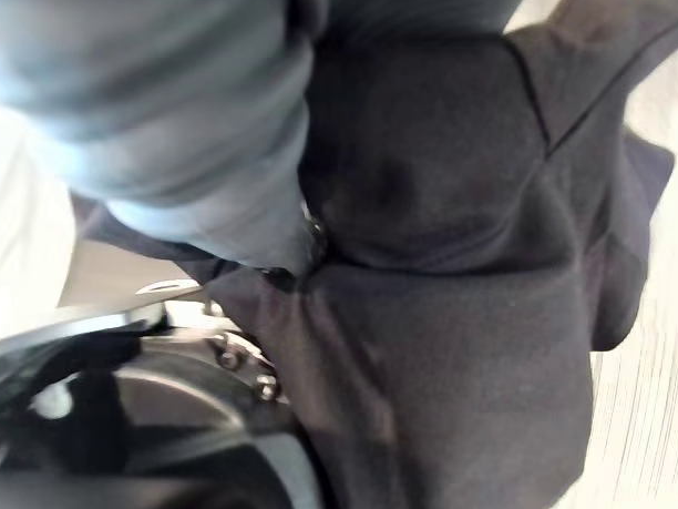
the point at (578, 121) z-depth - 12 centimetres
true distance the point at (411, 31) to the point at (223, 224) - 7 centimetres
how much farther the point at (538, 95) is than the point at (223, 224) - 2 centimetres
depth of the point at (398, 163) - 10 centimetres
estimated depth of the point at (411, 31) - 10 centimetres
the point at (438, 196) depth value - 10 centimetres
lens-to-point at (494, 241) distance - 11 centimetres
